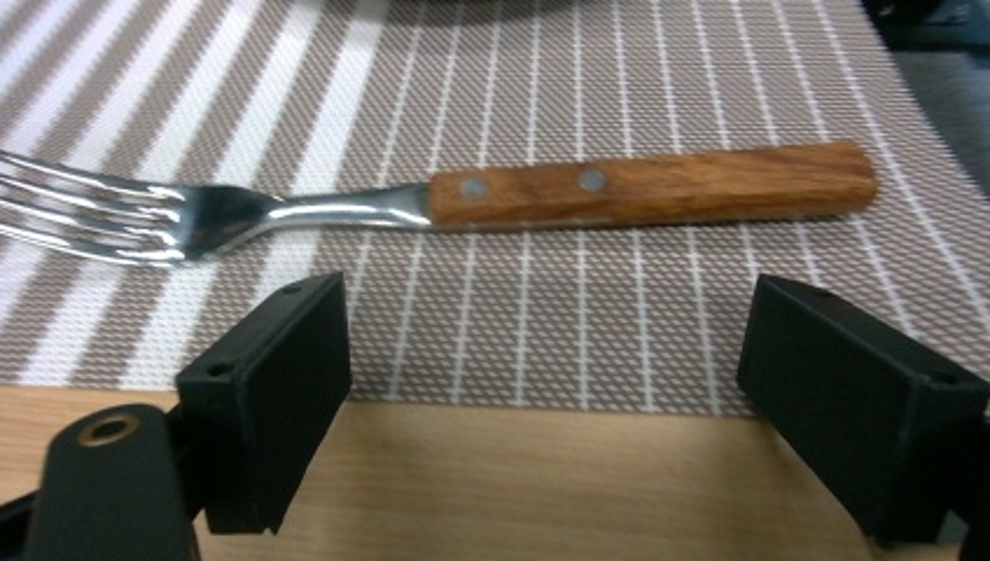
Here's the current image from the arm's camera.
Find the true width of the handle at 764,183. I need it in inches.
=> 0.6 inches
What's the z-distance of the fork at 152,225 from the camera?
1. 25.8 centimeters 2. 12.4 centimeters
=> 2
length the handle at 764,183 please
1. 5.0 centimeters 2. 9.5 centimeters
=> 2
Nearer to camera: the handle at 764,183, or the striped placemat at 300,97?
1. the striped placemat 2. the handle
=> 2
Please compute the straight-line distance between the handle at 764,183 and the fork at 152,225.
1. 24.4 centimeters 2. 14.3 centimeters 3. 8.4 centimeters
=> 2
